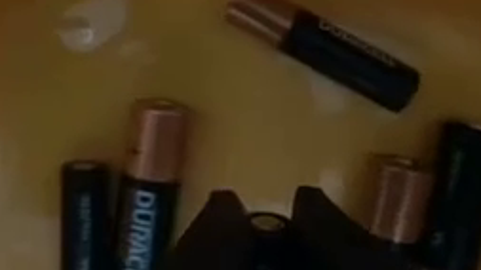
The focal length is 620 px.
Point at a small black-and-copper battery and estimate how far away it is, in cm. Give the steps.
Pixel: (86, 257)
Edge pixels: (61, 253), (111, 253)
Size in the image = 111 - 61 = 50 px
Real size ≈ 1.1 cm
Depth = focal length * real size / size in the image = 620 * 1.1 / 50 = 13.6 cm
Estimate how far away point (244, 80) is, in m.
0.138
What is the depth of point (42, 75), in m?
0.140
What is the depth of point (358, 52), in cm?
12.7
